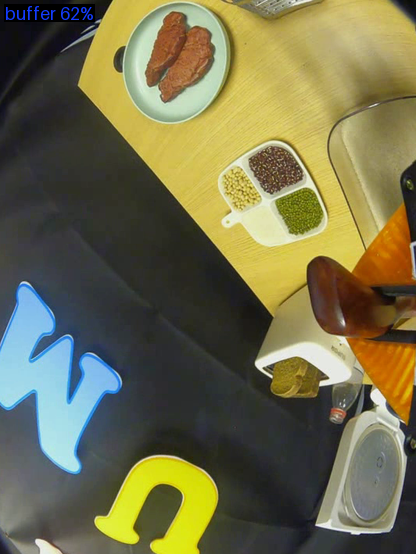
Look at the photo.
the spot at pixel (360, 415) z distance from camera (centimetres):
29
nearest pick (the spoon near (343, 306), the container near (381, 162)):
spoon
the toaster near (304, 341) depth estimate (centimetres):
32
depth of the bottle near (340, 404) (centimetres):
32
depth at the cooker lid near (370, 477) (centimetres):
22
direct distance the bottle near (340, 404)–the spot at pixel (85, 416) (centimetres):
55
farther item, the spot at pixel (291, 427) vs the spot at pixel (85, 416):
spot at pixel (291, 427)
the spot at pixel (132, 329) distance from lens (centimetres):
50
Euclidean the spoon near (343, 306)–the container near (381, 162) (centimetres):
25
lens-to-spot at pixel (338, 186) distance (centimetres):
29
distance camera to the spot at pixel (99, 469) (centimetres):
37
